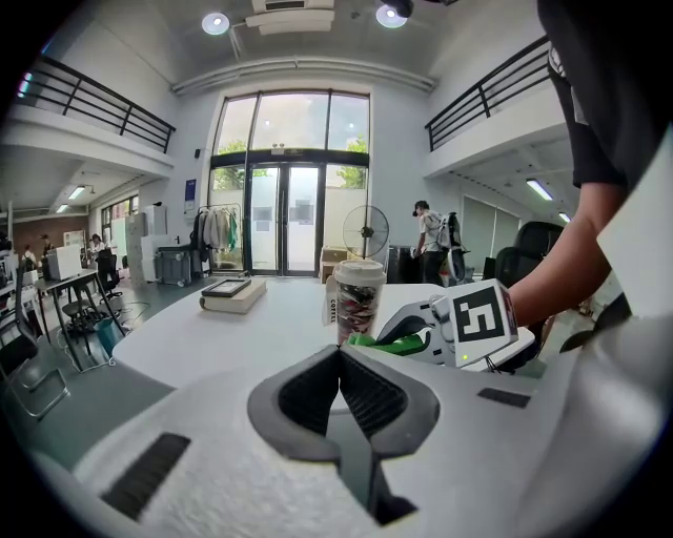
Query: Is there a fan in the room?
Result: Yes, there is.
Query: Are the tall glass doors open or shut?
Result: Shut.
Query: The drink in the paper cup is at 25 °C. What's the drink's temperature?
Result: The drink is at 25 °C.
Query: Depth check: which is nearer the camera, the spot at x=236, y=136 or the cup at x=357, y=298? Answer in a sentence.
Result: Between the spot at x=236, y=136 and the cup at x=357, y=298, the one closer to the camera is the cup at x=357, y=298.
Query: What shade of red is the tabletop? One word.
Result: White
